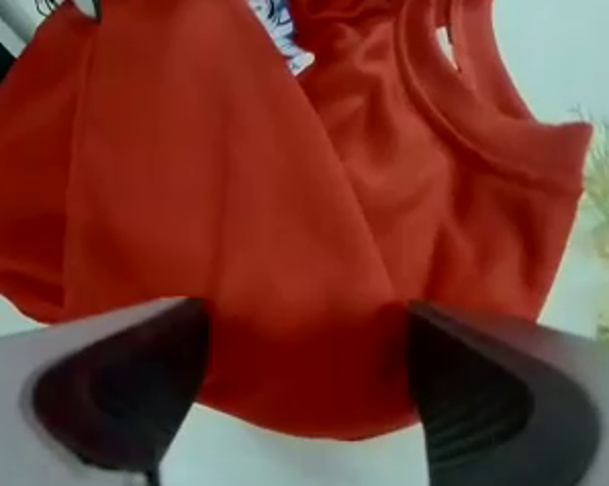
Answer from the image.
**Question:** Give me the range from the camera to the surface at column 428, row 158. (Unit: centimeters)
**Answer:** 13.4 centimeters

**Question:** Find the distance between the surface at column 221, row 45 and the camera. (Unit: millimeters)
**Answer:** 156 millimeters

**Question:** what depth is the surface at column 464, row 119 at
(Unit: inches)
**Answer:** 5.2 inches

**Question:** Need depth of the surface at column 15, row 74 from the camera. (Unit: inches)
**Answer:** 7.7 inches

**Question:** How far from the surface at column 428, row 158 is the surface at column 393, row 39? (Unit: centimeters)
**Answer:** 7.5 centimeters

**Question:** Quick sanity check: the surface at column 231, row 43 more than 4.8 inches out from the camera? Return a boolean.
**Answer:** true

